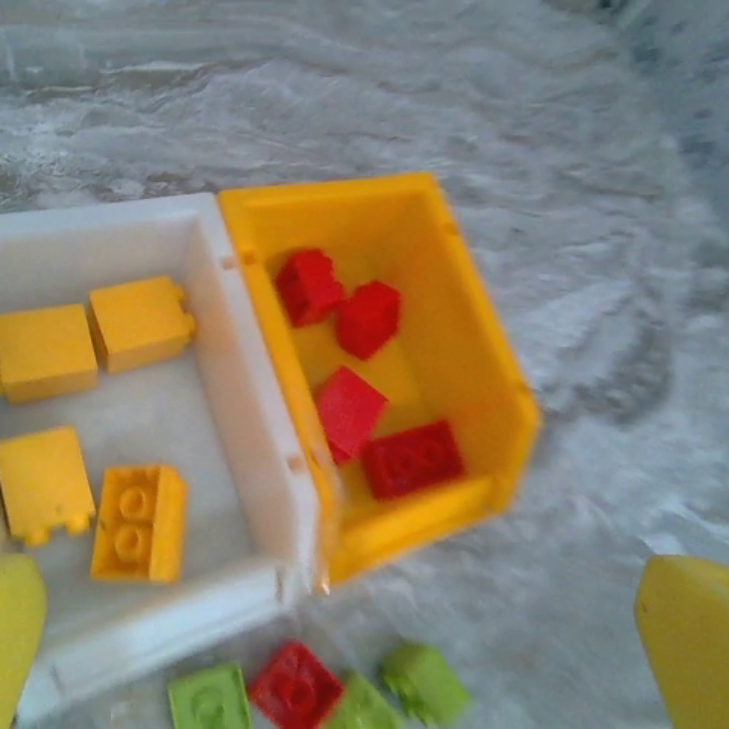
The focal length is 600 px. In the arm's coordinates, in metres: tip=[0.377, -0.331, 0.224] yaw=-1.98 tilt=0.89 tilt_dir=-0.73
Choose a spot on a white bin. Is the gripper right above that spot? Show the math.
White bin: pixel (66, 242)
Spot straight below the gripper: (188, 598)
Error right in the image ≈ -0.066 m
Error up in the image ≈ 0.134 m
Image right, in the arm's axes = (cos(yaw), sin(yaw)) = (cos(-1.98), sin(-1.98)) = (-0.398, -0.917)
Image up, in the arm's axes = (-sin(yaw), cos(yaw)) = (0.917, -0.398)
Move = error right · image right + error up · image up = -0.066 · (-0.398, -0.917) + 0.134 · (0.917, -0.398) = (0.149, 0.007) m
Goal = tip + move = (0.377, -0.331) + (0.149, 0.007) = (0.526, -0.324) m
Length of the move = √(0.149² + 0.007²) = 0.149 m
Lined up (within 0.02 m)? 0.149 ≥ 0.02, so no
